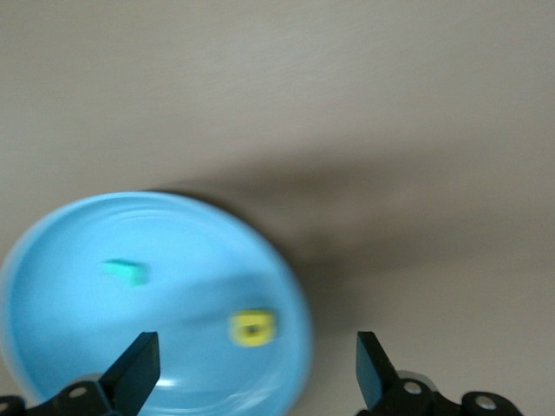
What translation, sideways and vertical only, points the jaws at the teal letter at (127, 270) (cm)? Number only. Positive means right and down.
[-9.2, -1.8]

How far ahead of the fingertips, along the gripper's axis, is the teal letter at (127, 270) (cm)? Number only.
6.0

